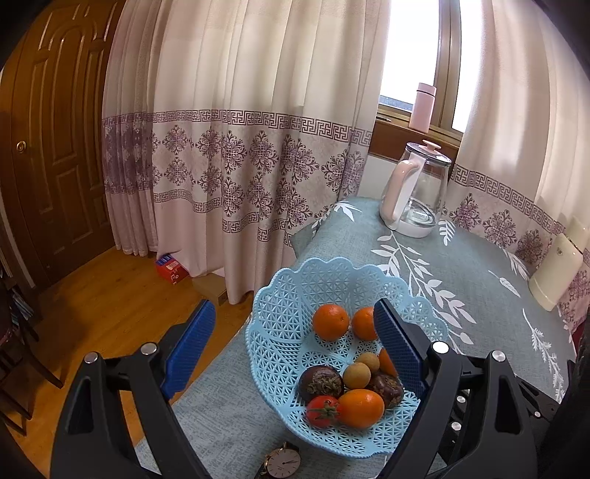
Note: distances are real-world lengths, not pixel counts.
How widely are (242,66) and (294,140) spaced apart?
0.309m

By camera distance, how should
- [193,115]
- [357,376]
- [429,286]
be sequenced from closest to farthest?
[357,376] → [429,286] → [193,115]

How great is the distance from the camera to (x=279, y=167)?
710 millimetres

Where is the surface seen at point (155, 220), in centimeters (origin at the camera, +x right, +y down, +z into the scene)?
(-77.6, -12.0, 111.3)

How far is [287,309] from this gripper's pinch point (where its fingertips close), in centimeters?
10.2

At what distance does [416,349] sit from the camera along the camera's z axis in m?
0.072

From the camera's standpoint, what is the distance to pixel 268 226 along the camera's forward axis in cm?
81.4

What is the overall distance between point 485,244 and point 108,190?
5.732ft

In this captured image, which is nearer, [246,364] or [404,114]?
[246,364]

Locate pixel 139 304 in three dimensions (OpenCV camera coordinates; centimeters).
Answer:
(-83.6, 34.4, 99.7)

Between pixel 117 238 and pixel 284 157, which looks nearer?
pixel 284 157

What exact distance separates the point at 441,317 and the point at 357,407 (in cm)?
22.5

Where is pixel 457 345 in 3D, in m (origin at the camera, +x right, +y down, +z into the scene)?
(0.231, 0.145, 0.231)

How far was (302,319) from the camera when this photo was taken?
0.776 feet

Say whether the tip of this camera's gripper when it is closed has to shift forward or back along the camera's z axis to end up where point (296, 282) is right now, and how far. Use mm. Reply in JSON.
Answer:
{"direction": "forward", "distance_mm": 107}

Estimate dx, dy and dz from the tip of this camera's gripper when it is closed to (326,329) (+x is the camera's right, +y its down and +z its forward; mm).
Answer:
(33, 52, 81)

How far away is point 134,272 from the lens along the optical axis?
1.167m

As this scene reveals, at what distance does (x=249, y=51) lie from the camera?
0.513 meters

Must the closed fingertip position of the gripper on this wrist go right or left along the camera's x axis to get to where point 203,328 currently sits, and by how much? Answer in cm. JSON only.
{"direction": "left", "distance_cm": 4.1}

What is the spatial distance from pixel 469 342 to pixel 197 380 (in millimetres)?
356

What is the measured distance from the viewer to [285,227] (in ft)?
2.690

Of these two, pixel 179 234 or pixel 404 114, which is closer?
pixel 404 114

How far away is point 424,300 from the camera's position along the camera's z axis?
23.4 centimetres

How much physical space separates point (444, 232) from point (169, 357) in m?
0.611

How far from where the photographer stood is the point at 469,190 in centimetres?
50.9

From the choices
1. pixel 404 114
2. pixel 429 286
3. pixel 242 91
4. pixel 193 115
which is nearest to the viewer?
pixel 429 286

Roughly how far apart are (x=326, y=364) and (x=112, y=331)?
1.185 metres
